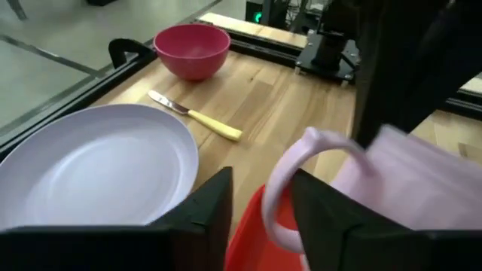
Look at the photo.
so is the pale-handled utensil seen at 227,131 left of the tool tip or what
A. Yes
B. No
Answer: A
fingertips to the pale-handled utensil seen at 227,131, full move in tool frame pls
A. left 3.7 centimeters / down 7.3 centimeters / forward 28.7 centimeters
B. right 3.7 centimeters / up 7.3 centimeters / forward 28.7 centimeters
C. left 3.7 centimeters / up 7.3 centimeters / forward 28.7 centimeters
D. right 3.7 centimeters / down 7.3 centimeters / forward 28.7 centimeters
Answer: A
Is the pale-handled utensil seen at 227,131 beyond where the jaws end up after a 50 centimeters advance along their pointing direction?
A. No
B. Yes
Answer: A
